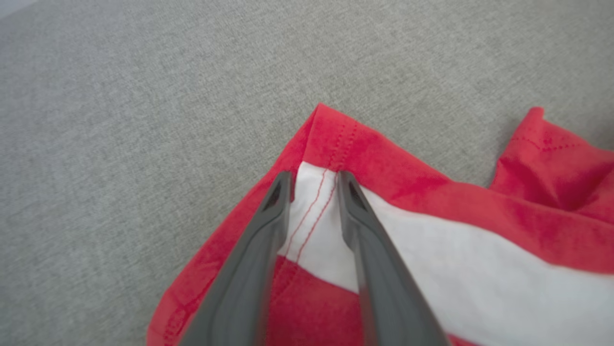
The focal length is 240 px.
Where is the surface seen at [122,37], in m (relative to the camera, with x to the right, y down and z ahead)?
(-0.098, -0.068, 0.120)

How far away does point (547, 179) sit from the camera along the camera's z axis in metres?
0.097

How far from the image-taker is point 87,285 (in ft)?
0.270

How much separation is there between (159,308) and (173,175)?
0.049 metres

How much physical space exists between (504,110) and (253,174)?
4.88 inches

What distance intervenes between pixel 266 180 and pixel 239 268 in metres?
0.041

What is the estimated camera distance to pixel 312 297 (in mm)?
87

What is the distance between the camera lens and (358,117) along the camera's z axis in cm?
10.7

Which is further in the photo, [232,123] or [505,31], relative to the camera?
[505,31]

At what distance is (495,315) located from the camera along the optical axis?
82 millimetres

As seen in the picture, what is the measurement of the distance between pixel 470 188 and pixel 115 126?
0.518 feet

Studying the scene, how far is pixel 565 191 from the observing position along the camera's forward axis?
0.094 meters

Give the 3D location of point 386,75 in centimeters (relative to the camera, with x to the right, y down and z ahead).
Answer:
(4.0, -4.5, 11.5)

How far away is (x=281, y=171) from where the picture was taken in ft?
0.323

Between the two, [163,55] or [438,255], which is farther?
[163,55]

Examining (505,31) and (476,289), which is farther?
(505,31)

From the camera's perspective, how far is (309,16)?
0.415ft

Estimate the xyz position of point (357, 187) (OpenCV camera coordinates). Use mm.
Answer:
(19, 8, 89)

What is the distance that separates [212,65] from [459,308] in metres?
0.148

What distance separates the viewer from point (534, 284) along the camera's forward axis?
84mm

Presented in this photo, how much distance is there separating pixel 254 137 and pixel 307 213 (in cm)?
3.9
